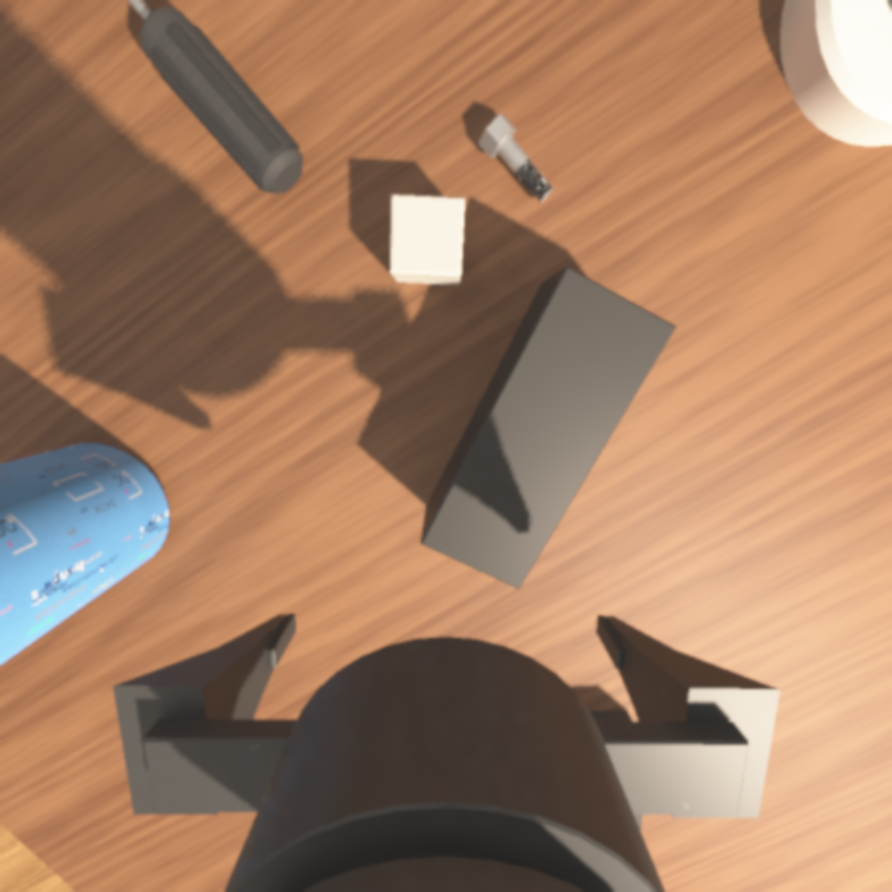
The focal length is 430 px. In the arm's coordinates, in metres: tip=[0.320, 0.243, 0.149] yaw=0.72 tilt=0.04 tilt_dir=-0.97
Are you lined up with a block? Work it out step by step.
Block: at (542, 424)
Where the gripper would land: (447, 531)
Error right in the picture ≈ 0.036 m
Error up in the picture ≈ 0.063 m
Picture right, in the arm's axes = (cos(yaw), sin(yaw)) = (cos(0.72), sin(0.72)) = (0.752, 0.659)
Picture up, in the arm's axes = (-sin(yaw), cos(yaw)) = (-0.659, 0.752)
Move = error right × picture right + error up × picture up = 0.036 × (0.752, 0.659) + 0.063 × (-0.659, 0.752) = (-0.014, 0.071) m
New position = tip + move = (0.320, 0.243) + (-0.014, 0.071) = (0.306, 0.314) m
Length of the move = √((-0.014)² + 0.071²) = 0.072 m
Lined up (within 0.02 m)? 0.072 ≥ 0.02, so no
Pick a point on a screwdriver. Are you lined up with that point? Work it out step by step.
Screwdriver: at (220, 99)
Where the gripper would land: (447, 531)
Error right in the picture ≈ -0.084 m
Error up in the picture ≈ 0.179 m
Picture right, in the arm's axes = (cos(yaw), sin(yaw)) = (cos(0.72), sin(0.72)) = (0.752, 0.659)
Picture up, in the arm's axes = (-sin(yaw), cos(yaw)) = (-0.659, 0.752)
Move = error right × picture right + error up × picture up = -0.084 × (0.752, 0.659) + 0.179 × (-0.659, 0.752) = (-0.181, 0.079) m
New position = tip + move = (0.320, 0.243) + (-0.181, 0.079) = (0.139, 0.322) m
Length of the move = √((-0.181)² + 0.079²) = 0.197 m
Lined up (within 0.02 m)? 0.197 ≥ 0.02, so no
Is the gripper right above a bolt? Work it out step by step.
Bolt: at (513, 155)
Where the gripper would land: (447, 531)
Error right in the picture ≈ 0.025 m
Error up in the picture ≈ 0.165 m
Picture right, in the arm's axes = (cos(yaw), sin(yaw)) = (cos(0.72), sin(0.72)) = (0.752, 0.659)
Picture up, in the arm's axes = (-sin(yaw), cos(yaw)) = (-0.659, 0.752)
Move = error right × picture right + error up × picture up = 0.025 × (0.752, 0.659) + 0.165 × (-0.659, 0.752) = (-0.090, 0.141) m
New position = tip + move = (0.320, 0.243) + (-0.090, 0.141) = (0.230, 0.384) m
Length of the move = √((-0.090)² + 0.141²) = 0.167 m
Lined up (within 0.02 m)? 0.167 ≥ 0.02, so no
